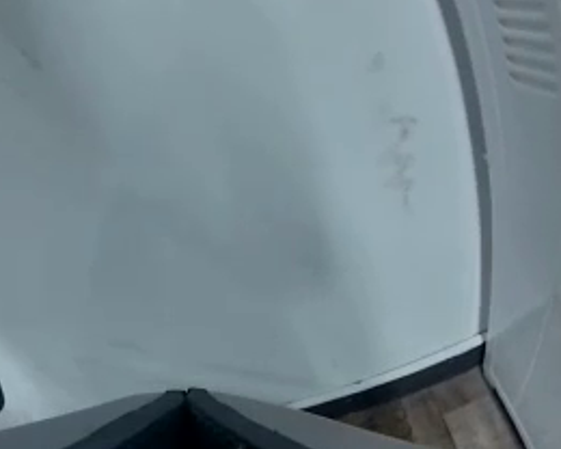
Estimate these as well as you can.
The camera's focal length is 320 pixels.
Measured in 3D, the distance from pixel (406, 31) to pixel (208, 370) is 50.3 cm.
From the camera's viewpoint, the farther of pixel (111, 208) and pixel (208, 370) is pixel (208, 370).
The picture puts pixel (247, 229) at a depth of 35.2 cm.
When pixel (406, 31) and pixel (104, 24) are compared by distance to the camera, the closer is pixel (104, 24).
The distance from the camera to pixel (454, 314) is 47.1 cm.
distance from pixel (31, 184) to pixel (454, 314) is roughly 57.5 cm
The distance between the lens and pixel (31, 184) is 27.2 cm.
